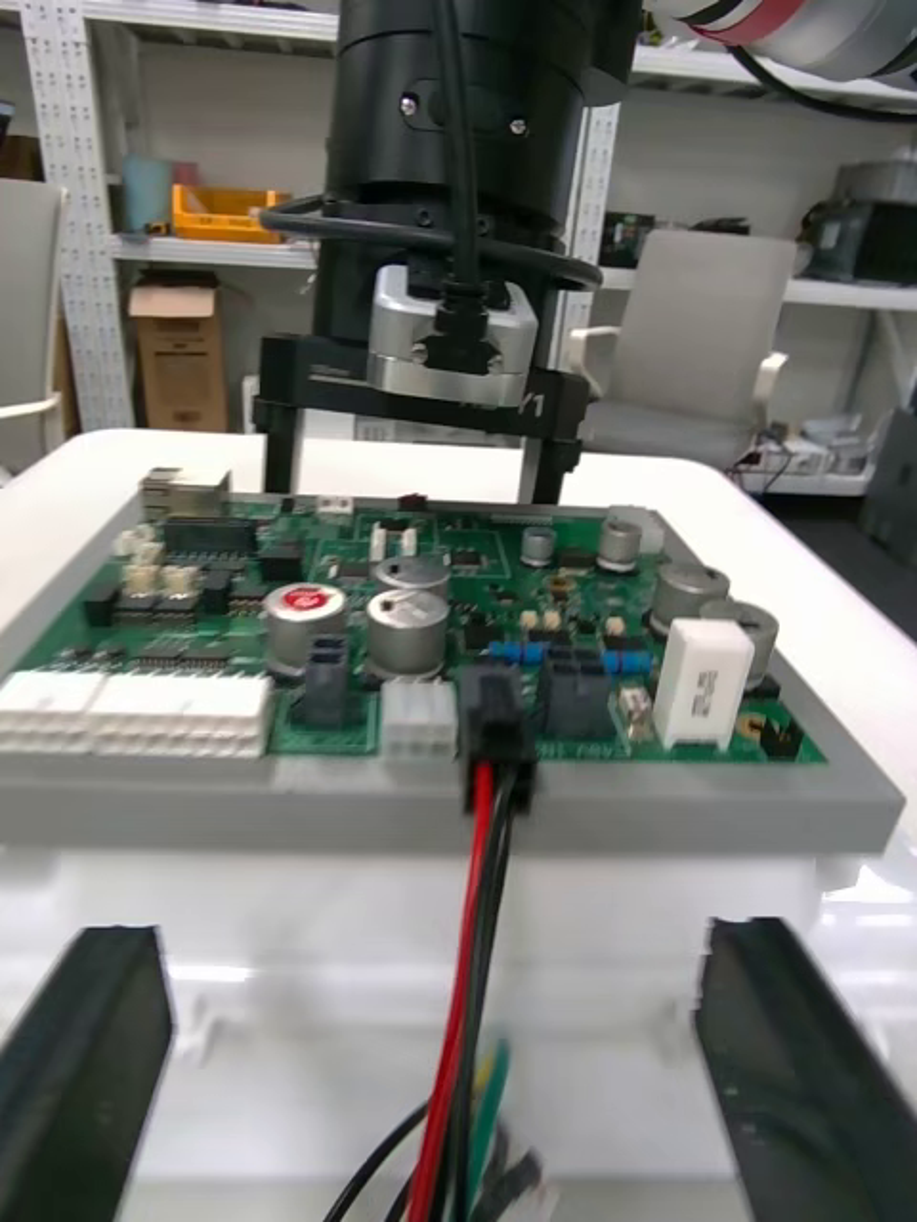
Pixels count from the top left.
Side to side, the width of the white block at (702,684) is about 16 millimeters.
